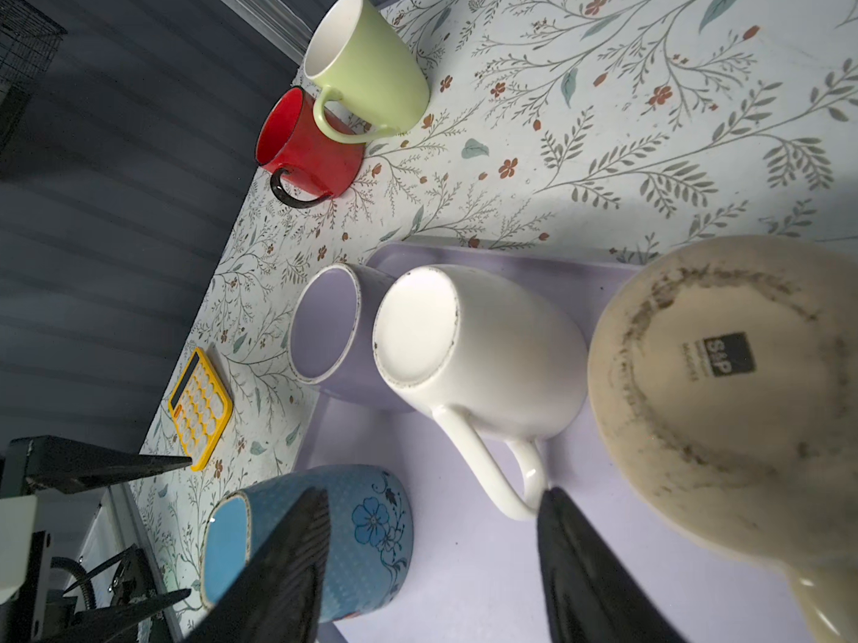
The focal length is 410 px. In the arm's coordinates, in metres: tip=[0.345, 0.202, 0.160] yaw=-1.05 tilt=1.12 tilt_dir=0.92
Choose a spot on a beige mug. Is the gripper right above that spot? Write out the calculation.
Beige mug: pixel (782, 399)
Where the gripper would land: (622, 511)
Gap right in the picture ≈ 0.072 m
Gap up in the picture ≈ 0.022 m
Picture right, in the arm's axes = (cos(yaw), sin(yaw)) = (cos(-1.05), sin(-1.05)) = (0.498, -0.867)
Picture up, in the arm's axes = (-sin(yaw), cos(yaw)) = (0.867, 0.498)
Move = gap right × picture right + gap up × picture up = 0.072 × (0.498, -0.867) + 0.022 × (0.867, 0.498) = (0.055, -0.051) m
New position = tip + move = (0.345, 0.202) + (0.055, -0.051) = (0.400, 0.151) m
Length of the move = √(0.055² + (-0.051)²) = 0.075 m
Lined up (within 0.02 m)? 0.075 ≥ 0.02, so no
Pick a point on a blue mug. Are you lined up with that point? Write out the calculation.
Blue mug: pixel (371, 529)
Where the gripper would land: (622, 511)
Gap right in the picture ≈ -0.137 m
Gap up in the picture ≈ -0.006 m
Picture right, in the arm's axes = (cos(yaw), sin(yaw)) = (cos(-1.05), sin(-1.05)) = (0.498, -0.867)
Picture up, in the arm's axes = (-sin(yaw), cos(yaw)) = (0.867, 0.498)
Move = gap right × picture right + gap up × picture up = -0.137 × (0.498, -0.867) + (-0.006) × (0.867, 0.498) = (-0.073, 0.116) m
New position = tip + move = (0.345, 0.202) + (-0.073, 0.116) = (0.272, 0.318) m
Length of the move = √((-0.073)² + 0.116²) = 0.137 m
Lined up (within 0.02 m)? 0.137 ≥ 0.02, so no
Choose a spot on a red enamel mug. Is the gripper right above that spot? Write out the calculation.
Red enamel mug: pixel (302, 157)
Where the gripper would land: (622, 511)
Gap right in the picture ≈ -0.227 m
Gap up in the picture ≈ 0.298 m
Picture right, in the arm's axes = (cos(yaw), sin(yaw)) = (cos(-1.05), sin(-1.05)) = (0.498, -0.867)
Picture up, in the arm's axes = (-sin(yaw), cos(yaw)) = (0.867, 0.498)
Move = gap right × picture right + gap up × picture up = -0.227 × (0.498, -0.867) + 0.298 × (0.867, 0.498) = (0.145, 0.345) m
New position = tip + move = (0.345, 0.202) + (0.145, 0.345) = (0.490, 0.547) m
Length of the move = √(0.145² + 0.345²) = 0.374 m
Lined up (within 0.02 m)? 0.374 ≥ 0.02, so no
